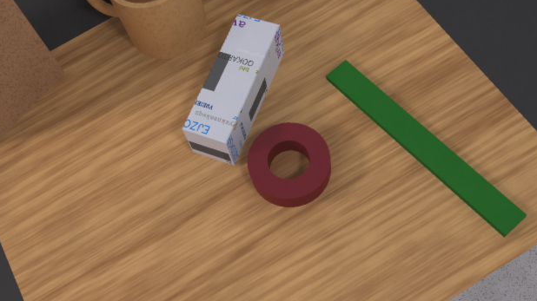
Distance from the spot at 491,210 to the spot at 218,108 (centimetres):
21.1
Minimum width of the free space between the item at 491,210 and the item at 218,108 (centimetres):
4.2
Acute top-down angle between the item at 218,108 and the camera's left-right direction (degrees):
68
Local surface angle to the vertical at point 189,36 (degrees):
1
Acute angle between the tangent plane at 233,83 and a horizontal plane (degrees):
0
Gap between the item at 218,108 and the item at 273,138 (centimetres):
1.1
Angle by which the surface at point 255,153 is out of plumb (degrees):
90
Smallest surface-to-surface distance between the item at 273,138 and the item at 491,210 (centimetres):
4.4
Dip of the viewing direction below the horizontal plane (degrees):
65
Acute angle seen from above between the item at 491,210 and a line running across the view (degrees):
49
